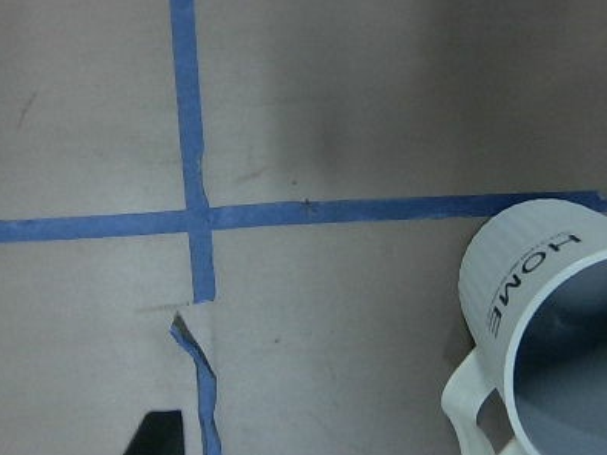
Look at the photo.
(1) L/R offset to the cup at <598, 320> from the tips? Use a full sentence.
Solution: I need to move sideways to line up with the cup at <598, 320>, and the move is 10.1 cm to the right.
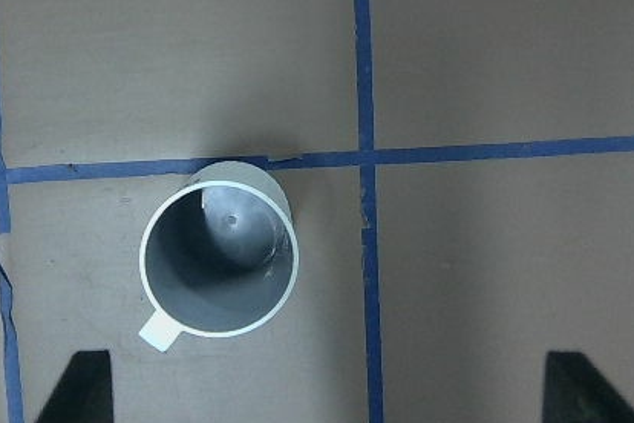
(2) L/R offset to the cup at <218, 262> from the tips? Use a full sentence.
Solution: I need to move sideways to line up with the cup at <218, 262>, and the move is 4.7 cm to the left.
